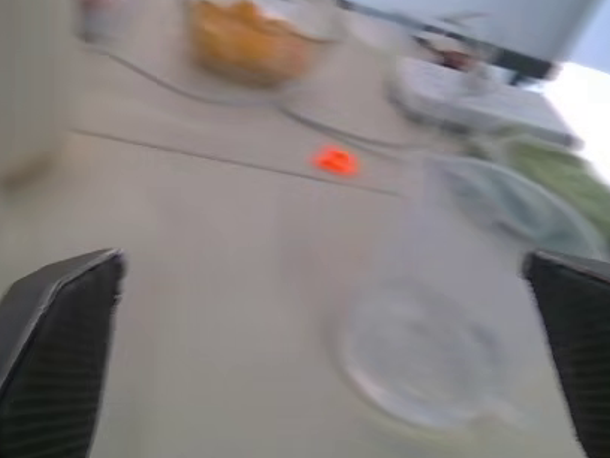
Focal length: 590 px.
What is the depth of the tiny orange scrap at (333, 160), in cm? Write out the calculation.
True span: about 3.5 cm
Edge pixels: (317, 155), (358, 168)
Span in the image = sqrt((358 - 317)^2 + (168 - 155)^2) = 43 px
Distance = focal length * true span / span in the image = 590 * 3.5 / 43 = 48.0 cm
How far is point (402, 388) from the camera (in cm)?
31.8
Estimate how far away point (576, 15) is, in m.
0.906
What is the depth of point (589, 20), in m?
0.910
